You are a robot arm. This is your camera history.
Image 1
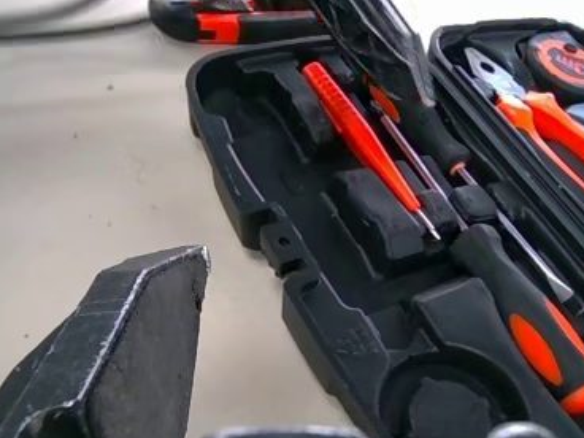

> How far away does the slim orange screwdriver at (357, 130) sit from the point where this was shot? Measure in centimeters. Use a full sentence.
The distance between the camera and the slim orange screwdriver at (357, 130) comes out to 30.5 centimetres.
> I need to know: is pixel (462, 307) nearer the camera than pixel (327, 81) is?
yes
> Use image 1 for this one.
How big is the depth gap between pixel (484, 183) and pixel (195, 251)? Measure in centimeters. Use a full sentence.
The additional distance from the camera to pixel (484, 183), beyond pixel (195, 251), is 20.6 centimetres.
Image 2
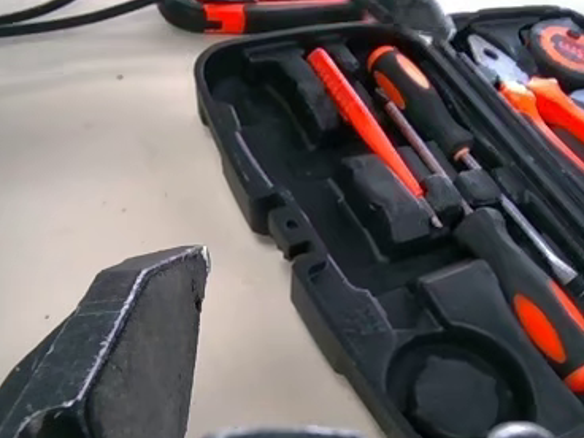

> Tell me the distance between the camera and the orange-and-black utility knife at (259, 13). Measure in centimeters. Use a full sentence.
In camera coordinates, the orange-and-black utility knife at (259, 13) has a depth of 36.9 centimetres.
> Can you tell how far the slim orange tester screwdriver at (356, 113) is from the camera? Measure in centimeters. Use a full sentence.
The slim orange tester screwdriver at (356, 113) sits 31.0 centimetres from the camera.
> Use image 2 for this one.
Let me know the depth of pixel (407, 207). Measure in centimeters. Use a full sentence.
By my estimate, pixel (407, 207) is 27.6 centimetres from the camera.
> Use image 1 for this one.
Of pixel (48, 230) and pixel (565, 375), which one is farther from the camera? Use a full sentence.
Of pixel (565, 375) and pixel (48, 230), the camera is farther from pixel (48, 230).
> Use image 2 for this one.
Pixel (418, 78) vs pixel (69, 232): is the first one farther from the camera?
yes
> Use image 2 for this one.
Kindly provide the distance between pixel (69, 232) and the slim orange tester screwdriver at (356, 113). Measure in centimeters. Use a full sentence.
The distance from pixel (69, 232) to the slim orange tester screwdriver at (356, 113) is 14.2 centimetres.
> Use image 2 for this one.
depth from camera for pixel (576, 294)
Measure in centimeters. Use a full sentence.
In camera coordinates, pixel (576, 294) has a depth of 25.7 centimetres.
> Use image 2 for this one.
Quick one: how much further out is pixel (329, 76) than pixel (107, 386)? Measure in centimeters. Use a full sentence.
Measured from the camera, pixel (329, 76) sits behind pixel (107, 386) by 26.2 centimetres.
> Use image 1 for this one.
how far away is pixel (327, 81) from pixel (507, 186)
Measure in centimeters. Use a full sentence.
The distance from pixel (507, 186) to pixel (327, 81) is 10.6 centimetres.
